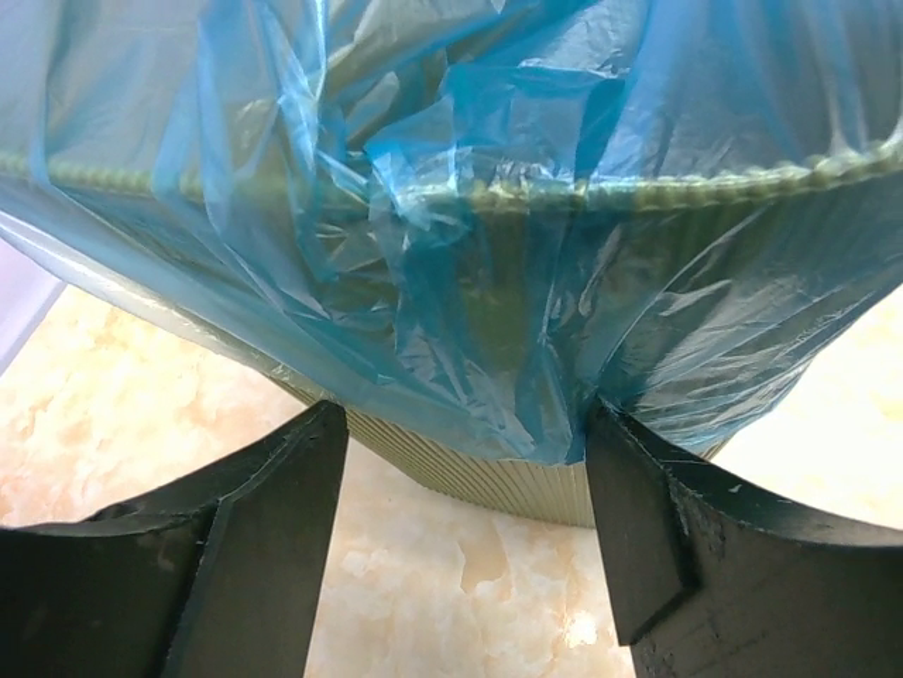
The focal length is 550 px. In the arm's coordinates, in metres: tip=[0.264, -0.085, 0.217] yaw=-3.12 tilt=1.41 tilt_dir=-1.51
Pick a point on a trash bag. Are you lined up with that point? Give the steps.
Trash bag: pixel (471, 219)
Spot straight below the gripper: (462, 410)
Offset right in the image ~ 0.022 m
Offset up in the image ~ -0.008 m (measured parallel to the ground, though from here the point appears above the landing spot)
Image right, in the arm's axes = (cos(yaw), sin(yaw)) = (cos(-3.12), sin(-3.12)) = (-1.000, -0.022)
Image up, in the arm's axes = (-sin(yaw), cos(yaw)) = (0.022, -1.000)
Move = offset right * image right + offset up * image up = 0.022 * (-1.000, -0.022) + (-0.008) * (0.022, -1.000) = (-0.022, 0.008) m
Goal = tip + move = (0.264, -0.085) + (-0.022, 0.008) = (0.242, -0.077) m
Length of the move = sqrt((-0.022)**2 + 0.008**2) = 0.023 m
Lined up (within 0.02 m)? 0.023 >= 0.02, so no
